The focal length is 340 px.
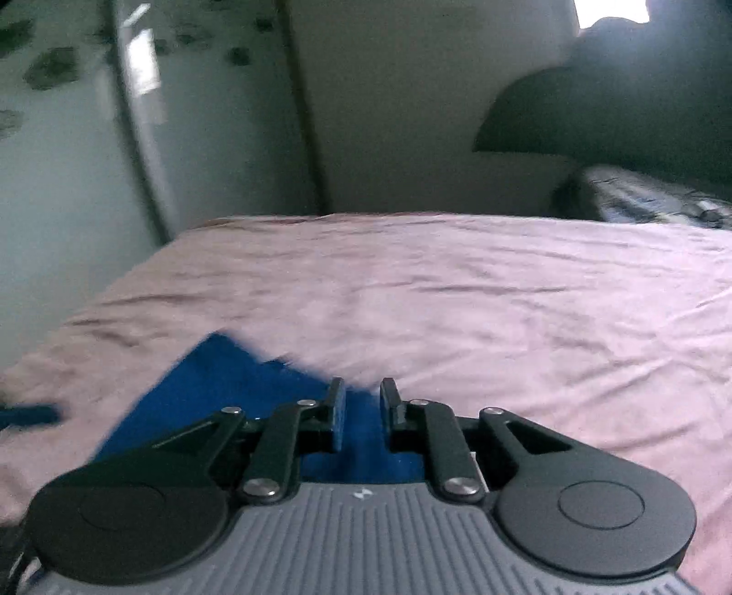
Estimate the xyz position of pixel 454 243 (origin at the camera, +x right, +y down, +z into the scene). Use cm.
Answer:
(11.8, -8.2, 43.3)

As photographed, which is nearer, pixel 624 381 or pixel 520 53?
pixel 624 381

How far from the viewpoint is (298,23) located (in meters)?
1.127

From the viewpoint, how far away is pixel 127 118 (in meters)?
0.730

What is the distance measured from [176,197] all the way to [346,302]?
90.6 centimetres

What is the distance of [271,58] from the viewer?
1.148 metres

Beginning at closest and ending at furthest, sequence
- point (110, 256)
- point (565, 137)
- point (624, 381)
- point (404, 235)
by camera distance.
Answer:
point (624, 381)
point (404, 235)
point (110, 256)
point (565, 137)

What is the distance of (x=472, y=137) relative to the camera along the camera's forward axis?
1.147m

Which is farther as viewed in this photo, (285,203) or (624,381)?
(285,203)

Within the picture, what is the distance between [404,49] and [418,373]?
1329 mm

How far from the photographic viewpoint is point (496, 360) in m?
0.249

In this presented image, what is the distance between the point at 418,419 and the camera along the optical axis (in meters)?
0.092

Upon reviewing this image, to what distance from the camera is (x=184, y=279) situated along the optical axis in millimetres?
489

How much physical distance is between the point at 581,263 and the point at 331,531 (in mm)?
405

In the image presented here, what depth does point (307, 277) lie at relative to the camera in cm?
42.2

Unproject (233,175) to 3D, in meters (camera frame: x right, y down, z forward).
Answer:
(-0.489, -0.487, 1.142)

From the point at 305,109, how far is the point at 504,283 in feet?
4.709

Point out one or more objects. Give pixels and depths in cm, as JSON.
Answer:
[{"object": "pale wall", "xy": [411, 114], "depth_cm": 120.3}]
